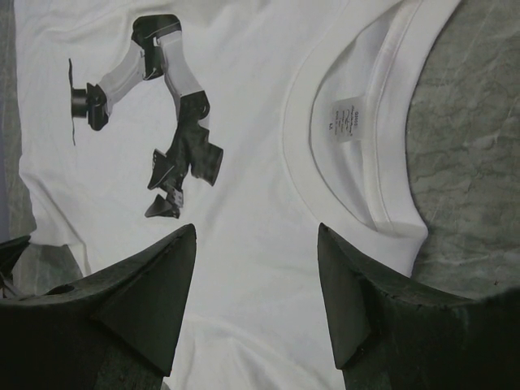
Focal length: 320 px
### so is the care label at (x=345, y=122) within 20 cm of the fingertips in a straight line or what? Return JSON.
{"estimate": true}

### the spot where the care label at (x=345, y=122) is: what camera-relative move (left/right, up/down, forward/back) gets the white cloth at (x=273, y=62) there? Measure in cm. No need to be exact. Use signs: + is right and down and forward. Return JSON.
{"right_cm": 5, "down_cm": 5, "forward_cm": -3}

